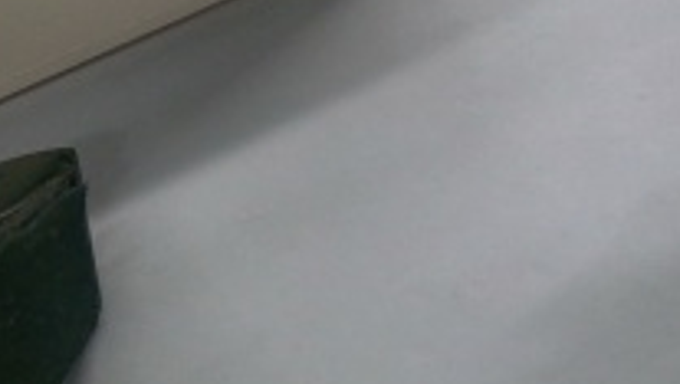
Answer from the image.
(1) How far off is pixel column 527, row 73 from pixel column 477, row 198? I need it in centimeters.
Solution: 2.3 centimeters
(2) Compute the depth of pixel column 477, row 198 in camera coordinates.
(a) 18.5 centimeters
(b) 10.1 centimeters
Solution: (b) 10.1 centimeters
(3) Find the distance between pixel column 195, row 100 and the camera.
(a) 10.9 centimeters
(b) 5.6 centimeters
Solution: (a) 10.9 centimeters
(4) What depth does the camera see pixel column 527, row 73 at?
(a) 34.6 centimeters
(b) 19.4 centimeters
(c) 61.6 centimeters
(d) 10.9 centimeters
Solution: (d) 10.9 centimeters
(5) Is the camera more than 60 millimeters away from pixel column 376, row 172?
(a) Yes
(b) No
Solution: (a) Yes
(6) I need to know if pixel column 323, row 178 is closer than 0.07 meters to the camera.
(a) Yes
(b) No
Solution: (b) No
